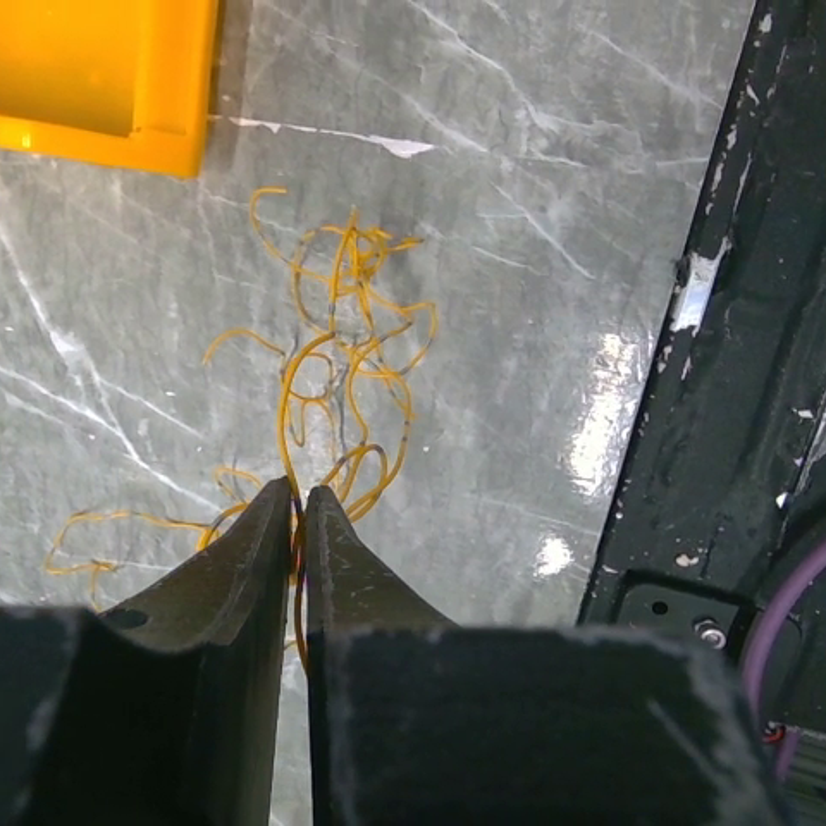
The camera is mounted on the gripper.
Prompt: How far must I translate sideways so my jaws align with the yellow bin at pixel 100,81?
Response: Left by 9.6 centimetres.

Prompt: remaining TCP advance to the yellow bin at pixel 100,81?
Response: Roughly 21.8 centimetres.

